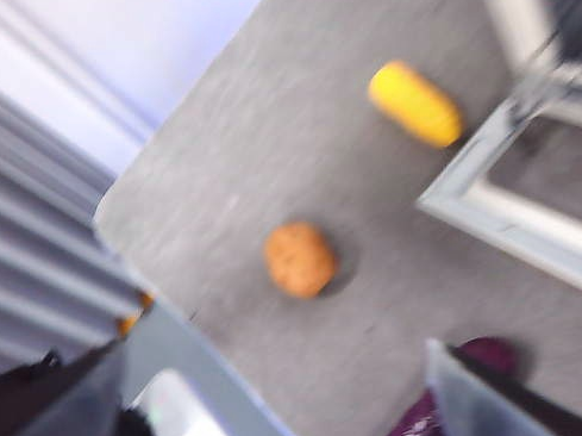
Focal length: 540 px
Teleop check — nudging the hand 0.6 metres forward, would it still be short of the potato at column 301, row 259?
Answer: no
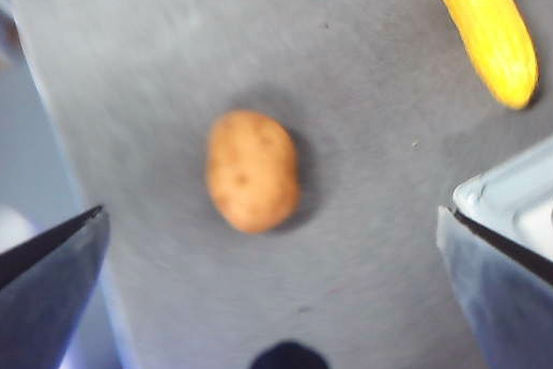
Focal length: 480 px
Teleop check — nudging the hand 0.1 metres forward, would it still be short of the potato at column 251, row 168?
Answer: yes
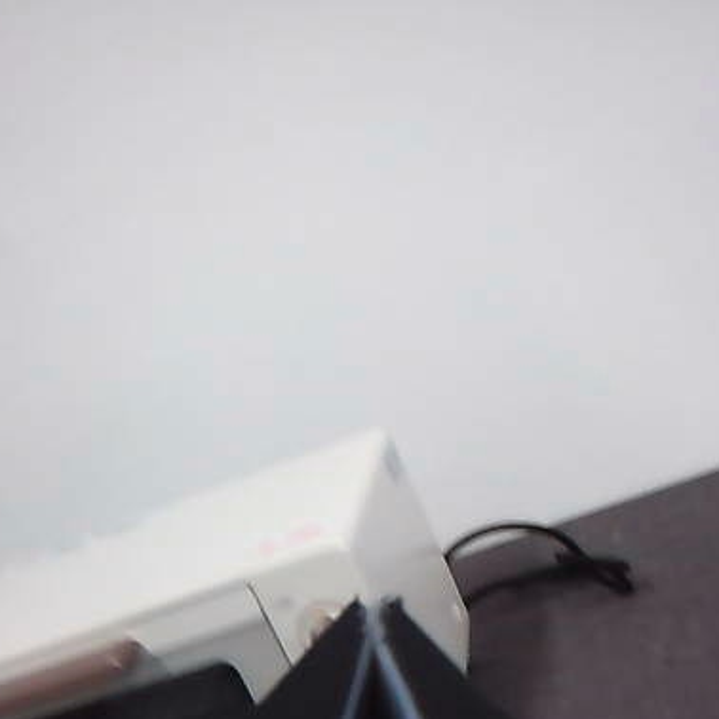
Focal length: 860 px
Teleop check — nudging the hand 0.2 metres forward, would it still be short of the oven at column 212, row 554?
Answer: yes
